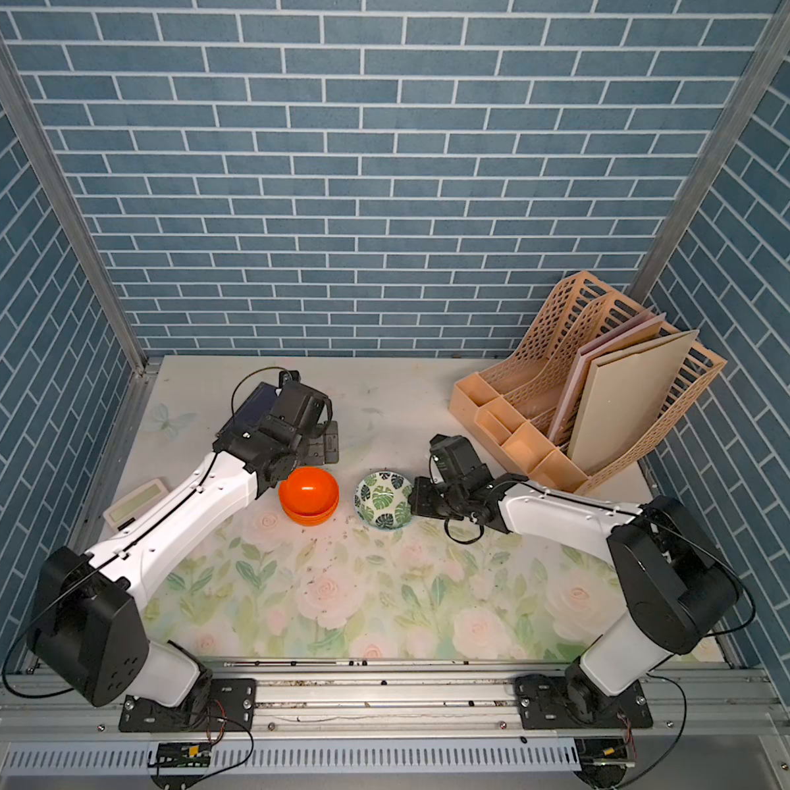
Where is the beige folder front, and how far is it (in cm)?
(626, 390), 96.5 cm
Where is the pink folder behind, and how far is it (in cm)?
(562, 424), 94.0 cm
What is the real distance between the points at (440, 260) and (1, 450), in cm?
88.6
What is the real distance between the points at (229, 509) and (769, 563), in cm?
85.1
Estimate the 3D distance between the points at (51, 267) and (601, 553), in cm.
103.1
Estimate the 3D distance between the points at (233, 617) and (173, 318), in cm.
70.5
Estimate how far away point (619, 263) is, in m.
1.064
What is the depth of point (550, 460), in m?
0.957
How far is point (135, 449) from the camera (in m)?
1.064
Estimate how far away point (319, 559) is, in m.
0.904
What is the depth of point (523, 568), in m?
0.901
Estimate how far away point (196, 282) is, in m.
1.090
